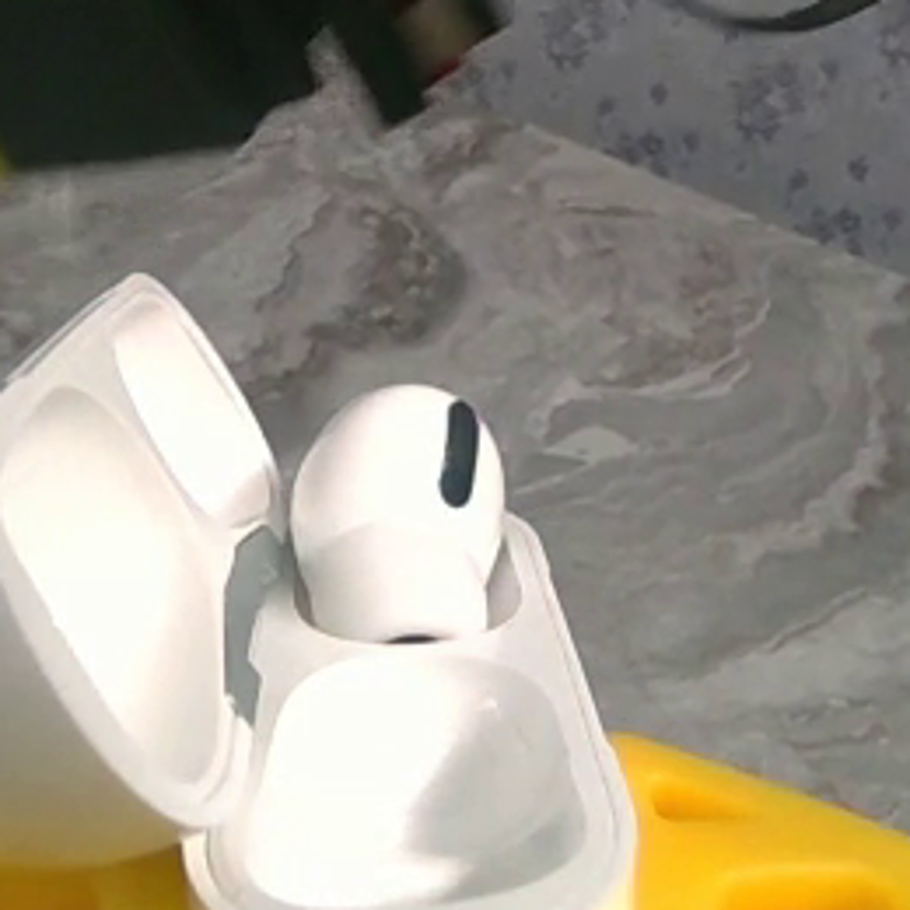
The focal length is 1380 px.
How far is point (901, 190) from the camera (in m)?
0.718
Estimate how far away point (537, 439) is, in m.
0.511
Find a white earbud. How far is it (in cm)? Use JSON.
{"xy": [400, 488], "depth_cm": 9.1}
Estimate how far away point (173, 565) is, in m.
0.076
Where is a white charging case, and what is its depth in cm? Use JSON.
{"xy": [82, 666], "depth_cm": 5.5}
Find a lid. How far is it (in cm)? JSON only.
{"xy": [29, 586], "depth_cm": 5.5}
